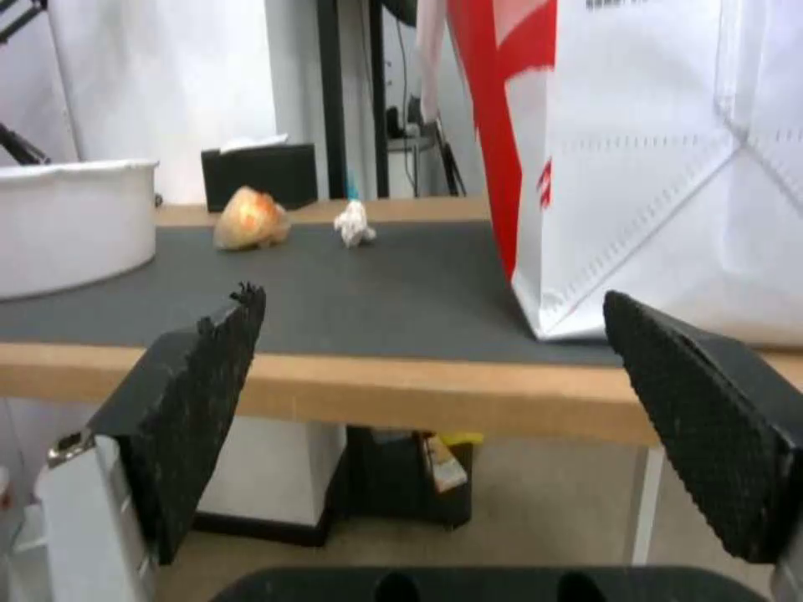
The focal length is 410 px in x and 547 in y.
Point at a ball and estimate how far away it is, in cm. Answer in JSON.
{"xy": [249, 220], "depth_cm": 52.7}
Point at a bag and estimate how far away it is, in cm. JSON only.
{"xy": [652, 159], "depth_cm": 23.7}
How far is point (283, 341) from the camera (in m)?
0.30
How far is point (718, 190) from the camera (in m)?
0.23
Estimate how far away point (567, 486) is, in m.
1.32
